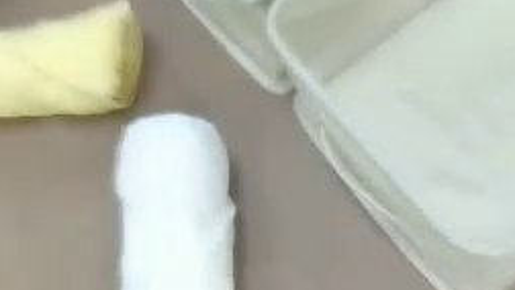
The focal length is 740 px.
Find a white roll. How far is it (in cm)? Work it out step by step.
Pixel: (176, 266)
Edges: (119, 267), (233, 267)
Size in pixels = 233 − 119 = 114 px
Actual size ≈ 7.9 cm
Distance from the camera = focal length × actual size ÷ size in pixels = 740 × 7.9 ÷ 114 = 51.3 cm
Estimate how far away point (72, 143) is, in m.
0.634
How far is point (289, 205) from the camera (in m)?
0.567
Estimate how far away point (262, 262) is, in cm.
55.7
